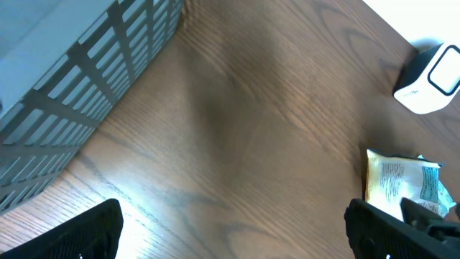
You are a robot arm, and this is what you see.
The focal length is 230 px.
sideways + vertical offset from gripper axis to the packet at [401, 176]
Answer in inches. Right 12.1 inches; down 7.4 inches.
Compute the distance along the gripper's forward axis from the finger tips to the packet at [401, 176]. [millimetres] 269 millimetres.
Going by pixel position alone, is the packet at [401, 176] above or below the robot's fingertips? Above.
